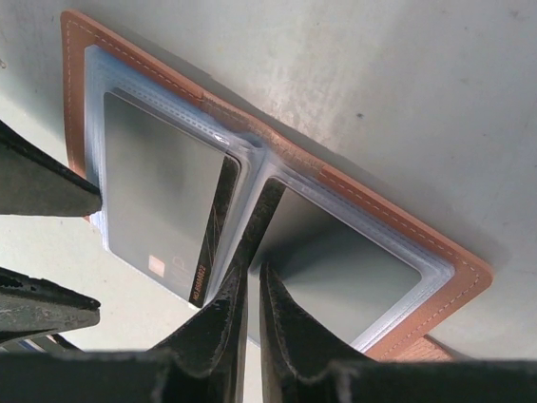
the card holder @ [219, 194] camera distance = 13.9 centimetres
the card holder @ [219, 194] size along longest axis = 15.7 centimetres
